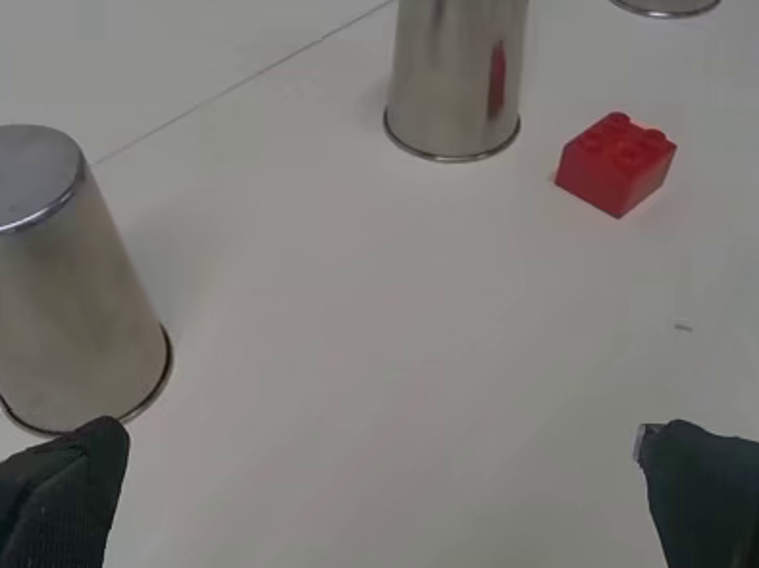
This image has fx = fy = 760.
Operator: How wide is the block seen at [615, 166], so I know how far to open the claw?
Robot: 1.5 in or so.
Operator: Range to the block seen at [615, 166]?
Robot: Approximately 11.2 in.
